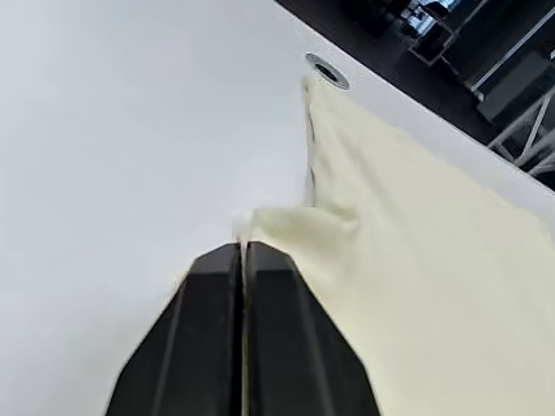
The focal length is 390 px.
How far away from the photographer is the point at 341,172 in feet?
0.907

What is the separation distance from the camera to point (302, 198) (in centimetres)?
22.6

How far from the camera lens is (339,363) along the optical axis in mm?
61

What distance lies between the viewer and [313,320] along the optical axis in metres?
0.066
